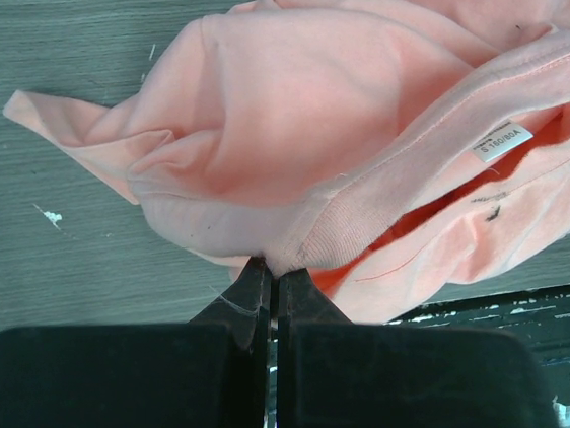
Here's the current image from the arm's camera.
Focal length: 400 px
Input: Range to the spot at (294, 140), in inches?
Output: Around 8.5 in.
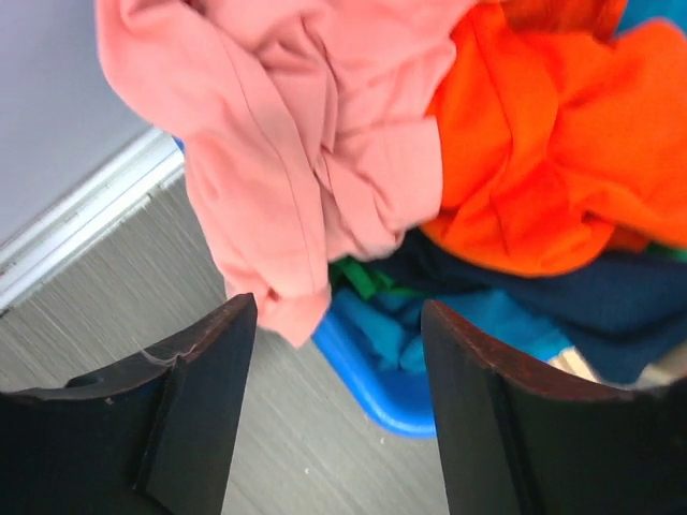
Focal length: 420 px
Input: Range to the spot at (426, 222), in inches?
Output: Around 9.4 in.
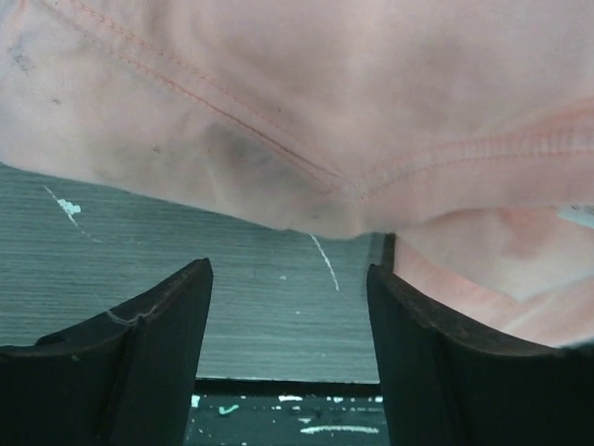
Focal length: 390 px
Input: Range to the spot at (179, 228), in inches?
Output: Around 7.7 in.
